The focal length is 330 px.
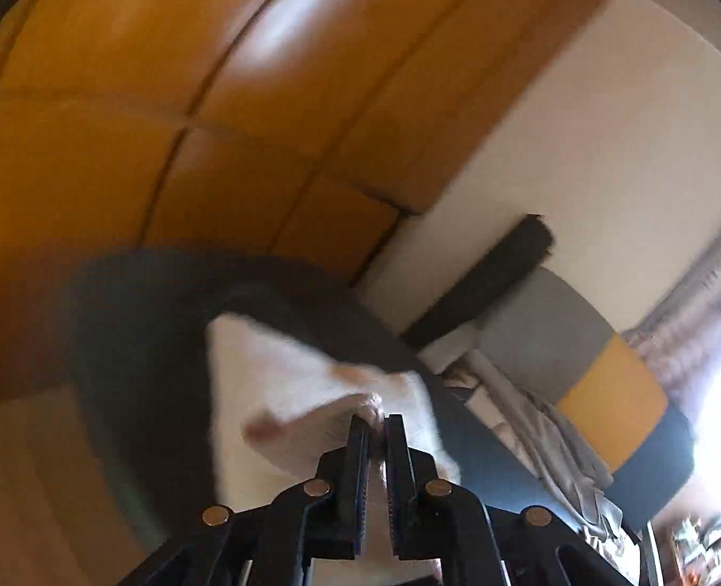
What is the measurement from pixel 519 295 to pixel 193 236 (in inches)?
38.94

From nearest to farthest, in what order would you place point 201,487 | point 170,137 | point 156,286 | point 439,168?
point 201,487
point 156,286
point 170,137
point 439,168

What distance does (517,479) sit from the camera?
0.442 metres

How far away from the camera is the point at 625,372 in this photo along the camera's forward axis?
2.725 ft

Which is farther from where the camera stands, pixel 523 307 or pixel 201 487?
pixel 523 307

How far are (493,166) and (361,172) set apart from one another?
2.113ft

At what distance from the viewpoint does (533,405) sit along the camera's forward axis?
87.1 centimetres

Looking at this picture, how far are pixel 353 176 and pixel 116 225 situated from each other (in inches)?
23.51

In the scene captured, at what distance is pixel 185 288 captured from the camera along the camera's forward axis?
0.393 m

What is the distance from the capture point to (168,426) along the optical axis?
0.763ft

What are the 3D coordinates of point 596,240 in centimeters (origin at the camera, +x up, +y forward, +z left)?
(23.7, 102.1, -90.3)

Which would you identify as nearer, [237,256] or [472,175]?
[237,256]

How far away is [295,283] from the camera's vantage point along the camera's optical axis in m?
0.580

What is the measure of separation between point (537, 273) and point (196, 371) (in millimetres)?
1082

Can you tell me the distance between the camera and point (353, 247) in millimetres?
1085

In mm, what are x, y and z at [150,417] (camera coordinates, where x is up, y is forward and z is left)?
(-101, 227, 185)

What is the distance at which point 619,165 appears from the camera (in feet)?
3.035

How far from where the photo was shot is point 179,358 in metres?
0.300

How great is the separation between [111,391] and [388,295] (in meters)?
1.215

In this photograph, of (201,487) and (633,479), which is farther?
(633,479)

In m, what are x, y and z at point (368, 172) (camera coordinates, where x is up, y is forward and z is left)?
(0.342, 0.882, -0.021)

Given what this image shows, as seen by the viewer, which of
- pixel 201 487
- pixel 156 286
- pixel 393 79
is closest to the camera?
pixel 201 487

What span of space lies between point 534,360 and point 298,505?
3.541 feet
